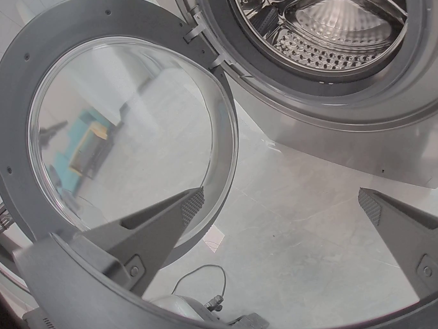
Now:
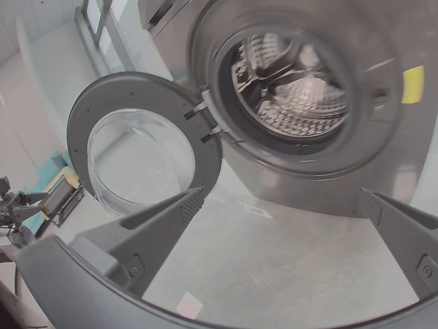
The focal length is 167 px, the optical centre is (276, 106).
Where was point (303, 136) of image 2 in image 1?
[329, 71]
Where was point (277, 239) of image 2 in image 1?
[291, 188]
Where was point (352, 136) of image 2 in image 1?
[406, 74]
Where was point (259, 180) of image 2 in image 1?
[274, 124]
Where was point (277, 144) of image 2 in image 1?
[295, 81]
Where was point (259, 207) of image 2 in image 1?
[275, 151]
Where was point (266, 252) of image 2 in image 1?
[279, 201]
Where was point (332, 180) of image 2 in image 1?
[363, 132]
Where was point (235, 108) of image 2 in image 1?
[238, 33]
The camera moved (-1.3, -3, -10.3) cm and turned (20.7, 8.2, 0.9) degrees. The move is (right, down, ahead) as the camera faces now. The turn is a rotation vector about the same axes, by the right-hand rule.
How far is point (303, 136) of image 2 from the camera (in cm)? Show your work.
In image 1: (329, 71)
Lens distortion: small
Without the rotation = (329, 71) rotated by (-20.7, -8.2, -0.9) degrees = (303, 132)
Shift in y = 132 − 136 = -4 px, too small to triangulate
Depth ≈ 44.7 cm
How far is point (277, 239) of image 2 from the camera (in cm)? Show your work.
In image 1: (291, 188)
Lens distortion: too large to triangulate
Depth ≈ 50.4 cm
